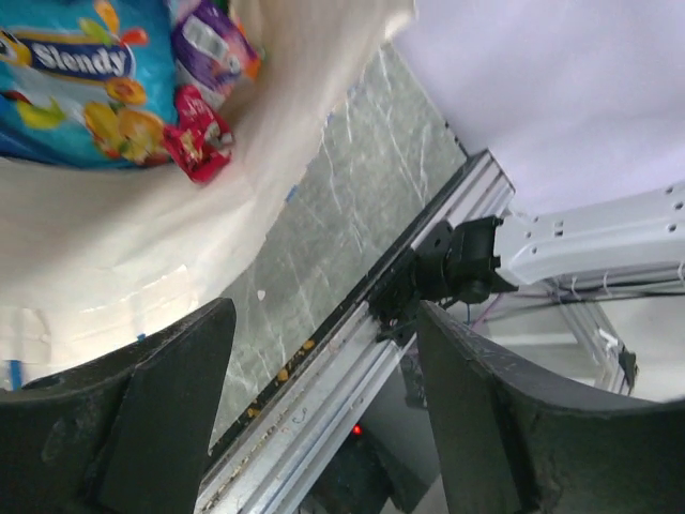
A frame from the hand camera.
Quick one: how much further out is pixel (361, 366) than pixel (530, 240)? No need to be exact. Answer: Roughly 4 inches farther from the camera.
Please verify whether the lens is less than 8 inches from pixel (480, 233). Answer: No
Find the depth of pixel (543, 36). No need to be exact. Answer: The camera is 22 inches from pixel (543, 36).
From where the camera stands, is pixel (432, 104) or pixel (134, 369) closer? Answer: Pixel (134, 369) is nearer.
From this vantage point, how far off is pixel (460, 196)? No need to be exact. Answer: Roughly 26 inches.
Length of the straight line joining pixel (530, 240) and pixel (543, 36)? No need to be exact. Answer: I'd say 13 inches.
